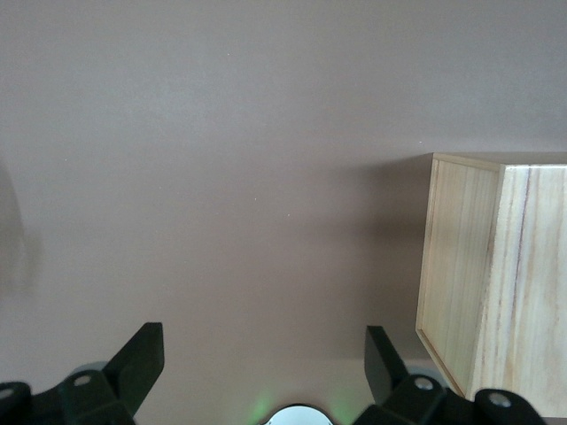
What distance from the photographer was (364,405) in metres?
0.717

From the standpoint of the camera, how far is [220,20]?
54.5 centimetres

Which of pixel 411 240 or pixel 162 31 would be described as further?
pixel 411 240

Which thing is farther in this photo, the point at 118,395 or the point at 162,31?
the point at 162,31

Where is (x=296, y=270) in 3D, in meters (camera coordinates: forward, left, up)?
(0.647, -0.019, -0.102)

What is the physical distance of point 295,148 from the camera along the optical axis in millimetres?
592

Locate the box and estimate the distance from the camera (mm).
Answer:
[492,283], 420 mm

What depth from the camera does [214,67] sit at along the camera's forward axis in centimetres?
56.3

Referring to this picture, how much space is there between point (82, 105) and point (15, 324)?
0.466 metres

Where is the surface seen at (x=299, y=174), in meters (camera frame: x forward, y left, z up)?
(0.603, -0.022, 0.073)

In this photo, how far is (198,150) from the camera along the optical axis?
1.956ft

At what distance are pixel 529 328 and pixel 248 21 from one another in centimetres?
59.8

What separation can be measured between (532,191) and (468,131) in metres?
0.223

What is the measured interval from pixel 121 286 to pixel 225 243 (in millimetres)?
225

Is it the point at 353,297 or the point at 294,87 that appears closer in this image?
the point at 294,87

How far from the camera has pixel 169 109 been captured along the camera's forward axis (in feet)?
1.904

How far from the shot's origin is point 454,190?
0.518 metres

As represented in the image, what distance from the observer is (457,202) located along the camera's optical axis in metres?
0.505
